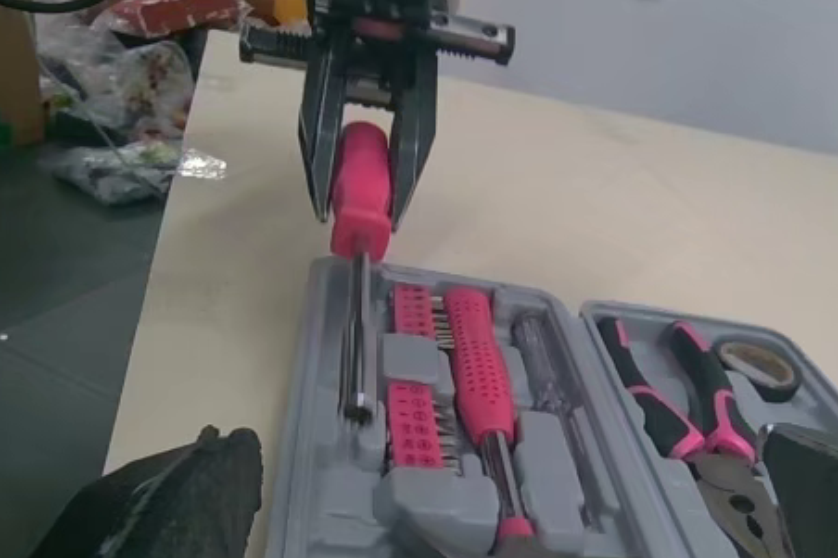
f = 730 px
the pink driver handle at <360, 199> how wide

Approx. 2.0 cm.

